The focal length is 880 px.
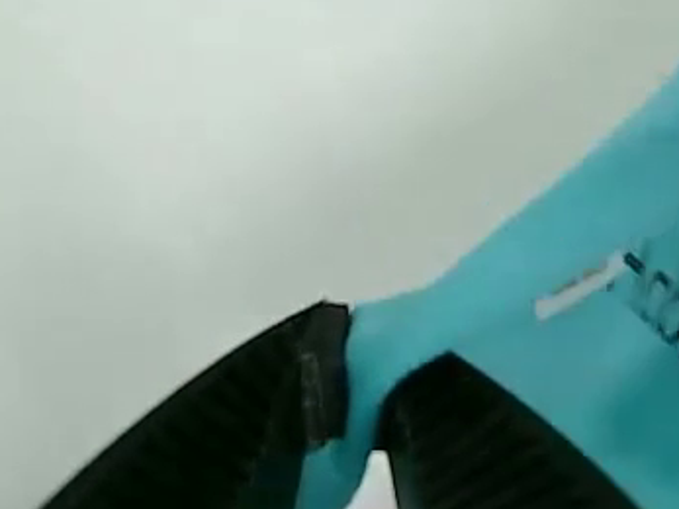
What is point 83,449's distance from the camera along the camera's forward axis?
30.2cm

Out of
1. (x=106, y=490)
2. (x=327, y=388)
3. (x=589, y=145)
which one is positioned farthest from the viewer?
(x=589, y=145)

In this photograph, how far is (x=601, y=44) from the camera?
231 mm

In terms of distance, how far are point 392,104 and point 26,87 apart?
13.5cm

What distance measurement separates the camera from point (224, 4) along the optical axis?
0.911ft

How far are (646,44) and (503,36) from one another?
39mm

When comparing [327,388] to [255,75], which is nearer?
[327,388]

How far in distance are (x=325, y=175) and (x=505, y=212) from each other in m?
0.06

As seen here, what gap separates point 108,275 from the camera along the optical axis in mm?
296

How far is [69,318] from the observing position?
11.93 inches

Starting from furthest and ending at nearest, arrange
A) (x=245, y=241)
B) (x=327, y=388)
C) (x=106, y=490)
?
(x=245, y=241) > (x=327, y=388) > (x=106, y=490)

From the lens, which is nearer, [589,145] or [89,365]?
[589,145]

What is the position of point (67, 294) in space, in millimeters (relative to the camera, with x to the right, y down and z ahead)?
(-91, 13, 303)

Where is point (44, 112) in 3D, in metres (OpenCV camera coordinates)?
(-0.100, -0.048, 0.306)

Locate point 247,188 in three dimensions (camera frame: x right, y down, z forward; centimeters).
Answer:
(-2.8, -2.0, 27.5)

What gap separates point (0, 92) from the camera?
31.4 cm

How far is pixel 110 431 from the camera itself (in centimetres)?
29.7

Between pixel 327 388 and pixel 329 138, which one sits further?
pixel 329 138

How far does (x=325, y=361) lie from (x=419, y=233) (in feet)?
0.45

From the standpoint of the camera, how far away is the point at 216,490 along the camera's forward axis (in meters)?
0.10

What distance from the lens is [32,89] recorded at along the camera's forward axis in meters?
0.31

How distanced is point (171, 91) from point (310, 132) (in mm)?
52

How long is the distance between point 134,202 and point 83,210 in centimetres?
2.0
